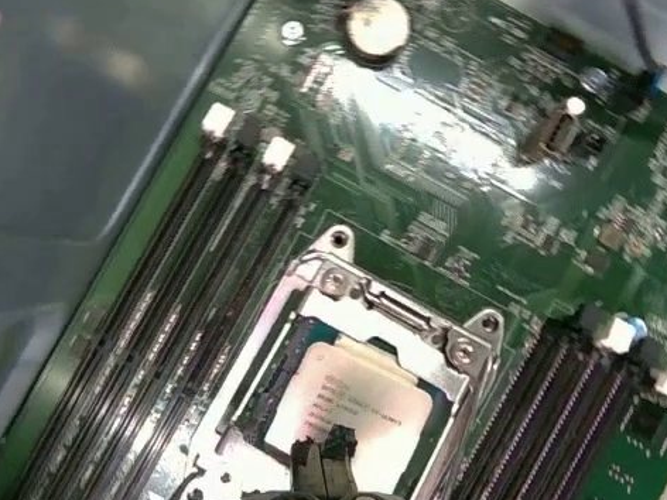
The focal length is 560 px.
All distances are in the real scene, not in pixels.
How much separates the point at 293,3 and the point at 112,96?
0.083m

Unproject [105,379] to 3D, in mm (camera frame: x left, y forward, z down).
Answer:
(74, 175, 42)

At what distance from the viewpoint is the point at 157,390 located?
177 millimetres

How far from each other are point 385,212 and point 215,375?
76 mm

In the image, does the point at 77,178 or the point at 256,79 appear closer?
the point at 77,178

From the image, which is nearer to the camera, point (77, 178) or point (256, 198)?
point (77, 178)

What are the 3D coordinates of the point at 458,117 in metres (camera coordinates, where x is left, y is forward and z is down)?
(-0.041, 0.190, -0.044)

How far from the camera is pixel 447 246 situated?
18.8 centimetres

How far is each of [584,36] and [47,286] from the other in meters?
0.200

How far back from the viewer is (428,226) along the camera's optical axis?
188 millimetres

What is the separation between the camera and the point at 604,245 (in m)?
0.192

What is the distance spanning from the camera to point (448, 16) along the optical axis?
190 mm

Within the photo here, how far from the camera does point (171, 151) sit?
0.180 meters

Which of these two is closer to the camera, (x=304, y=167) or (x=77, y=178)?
(x=77, y=178)

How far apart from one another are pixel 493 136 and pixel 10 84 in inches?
5.84

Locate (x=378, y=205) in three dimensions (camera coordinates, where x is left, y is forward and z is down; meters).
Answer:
(-0.014, 0.186, -0.015)

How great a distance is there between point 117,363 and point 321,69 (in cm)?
11.7

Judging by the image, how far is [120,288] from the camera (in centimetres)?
17.7

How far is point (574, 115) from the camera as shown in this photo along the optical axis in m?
0.180

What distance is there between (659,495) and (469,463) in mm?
51

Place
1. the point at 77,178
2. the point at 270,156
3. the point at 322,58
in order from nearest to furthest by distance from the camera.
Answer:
the point at 77,178, the point at 270,156, the point at 322,58

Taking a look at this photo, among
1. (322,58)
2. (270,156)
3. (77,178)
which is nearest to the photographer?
(77,178)

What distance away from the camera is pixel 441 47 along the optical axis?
190 millimetres
